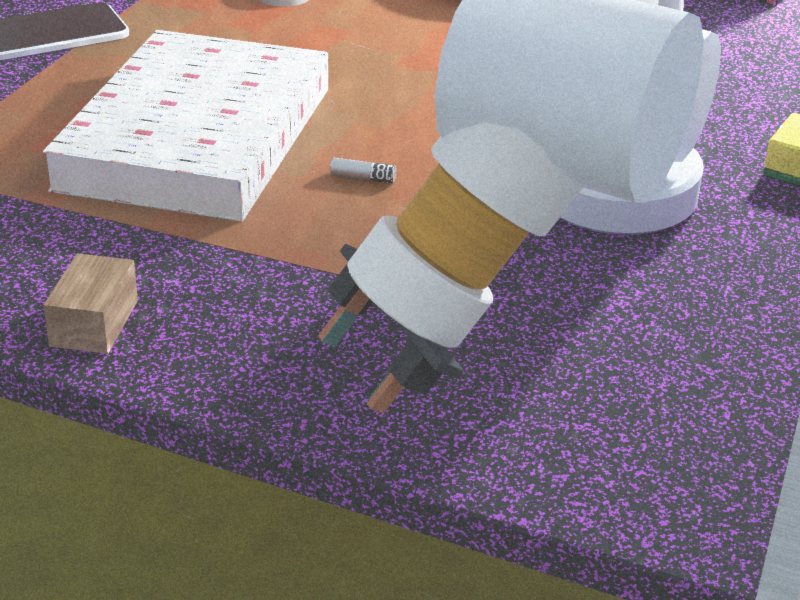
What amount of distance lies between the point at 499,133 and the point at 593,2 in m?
0.078

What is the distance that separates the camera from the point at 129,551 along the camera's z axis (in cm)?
204.7

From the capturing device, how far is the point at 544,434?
2.907 feet

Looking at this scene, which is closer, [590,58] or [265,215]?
[590,58]

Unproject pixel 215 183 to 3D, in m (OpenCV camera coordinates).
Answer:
(-0.137, -0.086, 1.069)

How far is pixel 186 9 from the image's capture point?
1396mm

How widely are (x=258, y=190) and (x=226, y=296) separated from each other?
13.5cm

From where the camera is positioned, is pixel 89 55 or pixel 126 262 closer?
pixel 126 262

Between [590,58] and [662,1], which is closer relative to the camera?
[590,58]

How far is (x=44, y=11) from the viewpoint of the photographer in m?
1.364

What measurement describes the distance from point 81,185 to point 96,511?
3.629ft

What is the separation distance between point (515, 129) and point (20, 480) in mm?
1619

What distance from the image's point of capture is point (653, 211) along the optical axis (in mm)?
1066

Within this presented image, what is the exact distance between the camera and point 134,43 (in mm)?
1330

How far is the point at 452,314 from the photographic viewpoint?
0.744 meters

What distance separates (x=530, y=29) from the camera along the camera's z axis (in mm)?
702

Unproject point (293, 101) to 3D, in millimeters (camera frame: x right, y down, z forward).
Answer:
(-86, -160, 1166)
